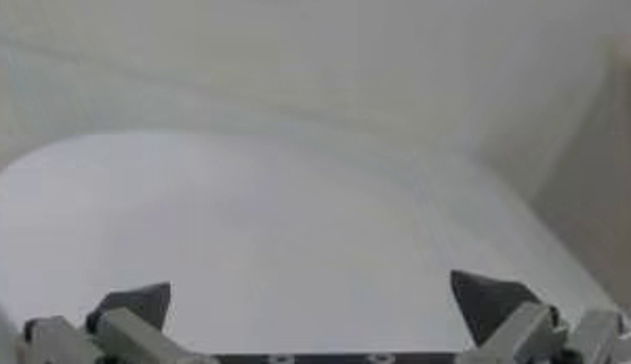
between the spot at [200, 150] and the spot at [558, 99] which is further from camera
the spot at [558, 99]
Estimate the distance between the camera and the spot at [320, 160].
53.4 cm
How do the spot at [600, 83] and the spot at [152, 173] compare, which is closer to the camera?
the spot at [152, 173]
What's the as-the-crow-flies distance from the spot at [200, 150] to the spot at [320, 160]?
9.5 cm
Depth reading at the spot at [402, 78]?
73.7 cm
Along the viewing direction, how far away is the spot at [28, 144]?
47.8 cm
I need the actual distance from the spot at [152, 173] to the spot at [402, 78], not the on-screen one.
36.2 cm
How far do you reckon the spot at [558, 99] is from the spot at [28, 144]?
55.4 cm
